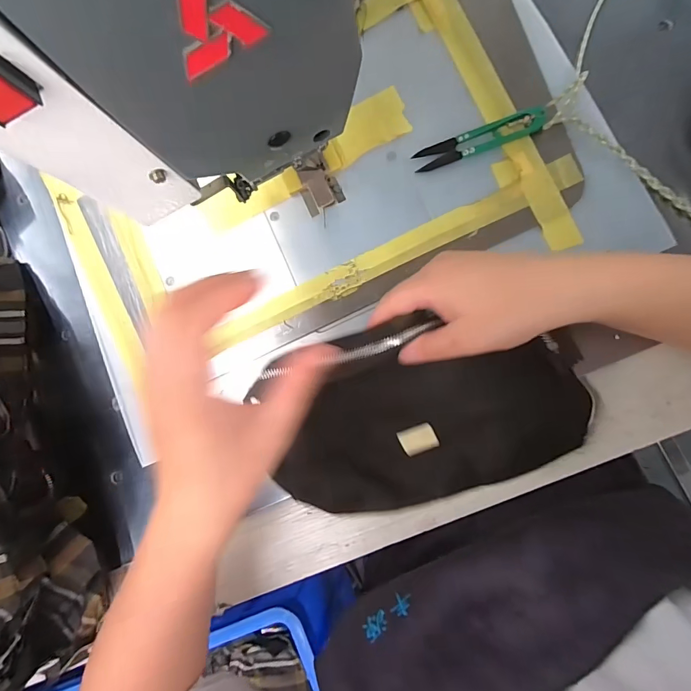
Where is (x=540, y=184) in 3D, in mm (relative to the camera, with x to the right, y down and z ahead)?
(158, -131, 322)

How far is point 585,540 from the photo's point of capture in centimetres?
25.1

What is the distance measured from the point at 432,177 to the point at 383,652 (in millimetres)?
353

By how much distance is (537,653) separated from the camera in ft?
0.72

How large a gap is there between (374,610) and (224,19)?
0.34 m

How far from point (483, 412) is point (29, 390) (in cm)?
43.0

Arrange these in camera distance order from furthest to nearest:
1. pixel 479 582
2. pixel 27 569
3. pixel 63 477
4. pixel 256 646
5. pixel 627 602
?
pixel 256 646 → pixel 63 477 → pixel 27 569 → pixel 479 582 → pixel 627 602

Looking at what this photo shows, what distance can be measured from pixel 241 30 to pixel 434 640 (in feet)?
1.08

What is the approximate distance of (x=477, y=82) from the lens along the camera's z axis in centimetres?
33.8

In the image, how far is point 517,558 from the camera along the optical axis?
263 millimetres

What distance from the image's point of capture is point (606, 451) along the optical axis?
1.043ft

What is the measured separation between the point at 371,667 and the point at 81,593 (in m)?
0.28

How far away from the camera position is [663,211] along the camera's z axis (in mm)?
311

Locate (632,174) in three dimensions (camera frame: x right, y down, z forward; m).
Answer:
(0.224, -0.134, 0.310)

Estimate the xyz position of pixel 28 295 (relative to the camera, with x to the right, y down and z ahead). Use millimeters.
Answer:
(-311, -49, 390)

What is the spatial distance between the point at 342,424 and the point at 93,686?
0.779 feet

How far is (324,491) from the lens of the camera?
333 millimetres

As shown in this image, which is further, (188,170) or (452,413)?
(452,413)

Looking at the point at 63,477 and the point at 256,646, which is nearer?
the point at 63,477

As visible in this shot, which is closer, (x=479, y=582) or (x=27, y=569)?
(x=479, y=582)

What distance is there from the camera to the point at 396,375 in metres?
0.32

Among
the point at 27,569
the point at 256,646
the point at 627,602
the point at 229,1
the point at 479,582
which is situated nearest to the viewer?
the point at 229,1

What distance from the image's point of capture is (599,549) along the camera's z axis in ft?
0.80
